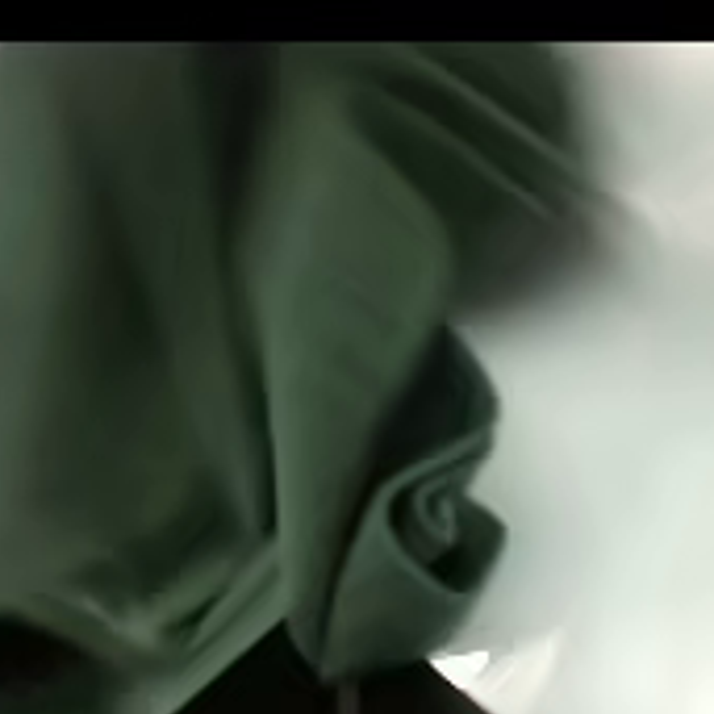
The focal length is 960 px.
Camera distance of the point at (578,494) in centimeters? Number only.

20.9

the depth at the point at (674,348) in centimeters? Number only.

18.5

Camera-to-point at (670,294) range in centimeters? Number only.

18.2

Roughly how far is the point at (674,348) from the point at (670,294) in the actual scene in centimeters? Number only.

1.1

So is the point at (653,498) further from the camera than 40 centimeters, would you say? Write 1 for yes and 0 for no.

0

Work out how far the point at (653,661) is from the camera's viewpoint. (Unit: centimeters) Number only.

21.4

